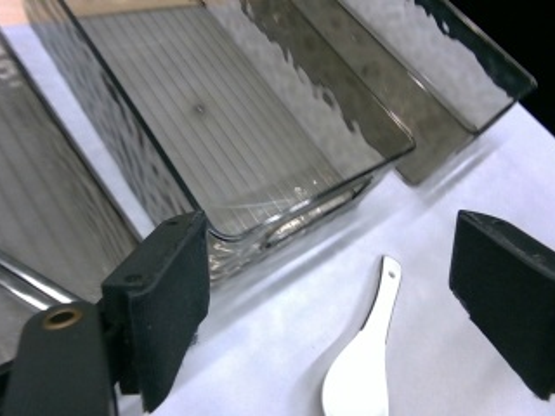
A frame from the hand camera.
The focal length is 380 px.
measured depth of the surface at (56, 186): 0.232 m
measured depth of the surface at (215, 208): 0.258 m
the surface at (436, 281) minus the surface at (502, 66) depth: -0.078 m
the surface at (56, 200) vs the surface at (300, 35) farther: The surface at (300, 35)
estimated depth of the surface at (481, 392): 0.249 m
